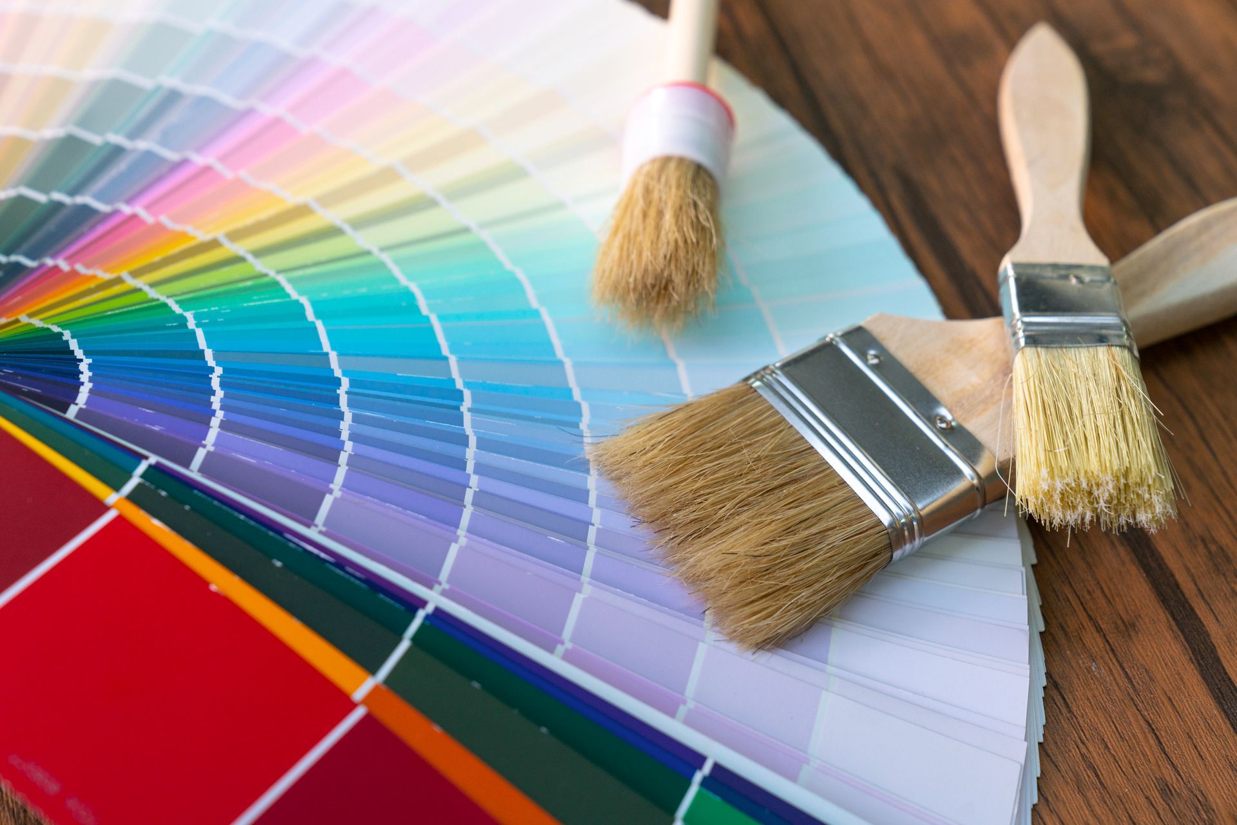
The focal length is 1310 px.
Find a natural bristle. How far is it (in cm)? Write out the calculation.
Location: (746, 514)
Endpoints: (640, 420), (845, 599)
Apparent span = √((845 − 640)² + (599 − 420)²) = 272 px
Real span ≈ 7.6 cm
Distance = focal length × real span ÷ apparent span = 1310 × 7.6 ÷ 272 = 36.6 cm
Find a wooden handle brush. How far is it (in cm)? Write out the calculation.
Location: (1069, 321)
Endpoints: (1028, 35), (1106, 529)
Apparent span = √((1106 − 1028)² + (529 − 35)²) = 500 px
Real span ≈ 14.6 cm
Distance = focal length × real span ÷ apparent span = 1310 × 14.6 ÷ 500 = 38.3 cm
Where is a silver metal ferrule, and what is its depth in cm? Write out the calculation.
Location: (883, 435)
Endpoints: (794, 354), (970, 517)
Apparent span = √((970 − 794)² + (517 − 354)²) = 240 px
Real span ≈ 6.9 cm
Distance = focal length × real span ÷ apparent span = 1310 × 6.9 ÷ 240 = 37.7 cm
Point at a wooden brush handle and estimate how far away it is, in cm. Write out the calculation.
Location: (1047, 149)
Endpoints: (1036, 25), (1056, 263)
Apparent span = √((1056 − 1036)² + (263 − 25)²) = 239 px
Real span ≈ 8.2 cm
Distance = focal length × real span ÷ apparent span = 1310 × 8.2 ÷ 239 = 44.9 cm
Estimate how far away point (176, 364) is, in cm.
39.6
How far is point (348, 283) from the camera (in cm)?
42.7
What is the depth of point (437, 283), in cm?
43.3
